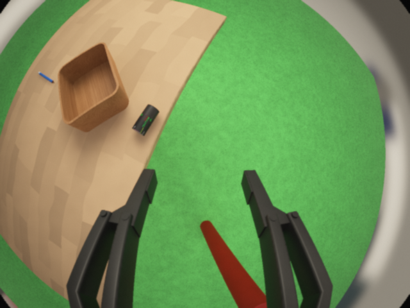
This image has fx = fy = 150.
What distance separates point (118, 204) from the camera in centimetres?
23.7 cm
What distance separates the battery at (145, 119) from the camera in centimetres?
23.6 cm
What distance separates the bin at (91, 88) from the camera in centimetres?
24.1 cm
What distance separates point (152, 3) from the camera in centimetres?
28.9 cm
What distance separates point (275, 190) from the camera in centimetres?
113.4 cm
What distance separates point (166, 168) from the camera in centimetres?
100.0 cm
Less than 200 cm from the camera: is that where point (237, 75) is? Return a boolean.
true
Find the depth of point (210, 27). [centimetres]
30.9 cm
